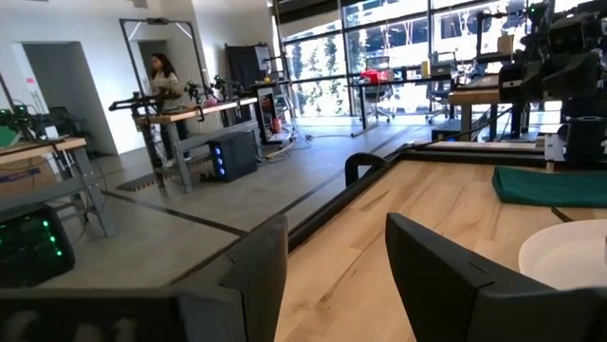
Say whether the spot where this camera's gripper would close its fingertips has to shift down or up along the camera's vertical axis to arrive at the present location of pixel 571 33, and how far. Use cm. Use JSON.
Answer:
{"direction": "up", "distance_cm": 22.7}

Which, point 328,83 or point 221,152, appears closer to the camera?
point 221,152

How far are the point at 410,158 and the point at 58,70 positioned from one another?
5420mm

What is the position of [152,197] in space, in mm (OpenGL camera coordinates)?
(-1633, -238, -3236)

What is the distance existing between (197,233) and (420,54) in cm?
352.7

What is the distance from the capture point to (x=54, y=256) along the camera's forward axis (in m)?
2.051

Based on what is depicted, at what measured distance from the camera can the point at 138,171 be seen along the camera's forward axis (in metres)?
4.010

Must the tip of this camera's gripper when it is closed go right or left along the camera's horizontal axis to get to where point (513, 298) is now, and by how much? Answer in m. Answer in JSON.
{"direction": "right", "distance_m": 0.024}

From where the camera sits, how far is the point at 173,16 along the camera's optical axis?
4.764 m

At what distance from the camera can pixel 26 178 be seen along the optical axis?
8.207ft

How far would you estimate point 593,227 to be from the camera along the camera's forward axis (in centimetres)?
35.9

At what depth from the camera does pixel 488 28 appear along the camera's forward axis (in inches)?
134.92

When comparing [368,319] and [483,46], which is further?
[483,46]

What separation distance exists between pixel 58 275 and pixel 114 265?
401 millimetres

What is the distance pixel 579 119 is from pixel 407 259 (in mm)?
687

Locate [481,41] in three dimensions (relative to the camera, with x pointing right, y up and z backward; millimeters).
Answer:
(1934, 1473, -3367)

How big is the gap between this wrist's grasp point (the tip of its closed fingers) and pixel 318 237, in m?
0.382

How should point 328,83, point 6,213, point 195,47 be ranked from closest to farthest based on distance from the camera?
point 6,213 → point 195,47 → point 328,83

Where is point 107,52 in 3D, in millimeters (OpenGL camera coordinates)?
(-2836, 1735, -4334)

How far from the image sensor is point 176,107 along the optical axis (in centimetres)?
319.5

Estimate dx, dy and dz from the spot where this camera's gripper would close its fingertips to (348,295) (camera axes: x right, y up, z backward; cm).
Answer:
(3.8, -12.0, -24.2)

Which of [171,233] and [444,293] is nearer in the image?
[444,293]

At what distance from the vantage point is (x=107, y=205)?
3.149 meters

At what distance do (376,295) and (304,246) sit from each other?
0.145 metres

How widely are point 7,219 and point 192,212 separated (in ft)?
3.872

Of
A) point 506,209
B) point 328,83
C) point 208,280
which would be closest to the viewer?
point 208,280

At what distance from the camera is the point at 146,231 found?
8.108 ft
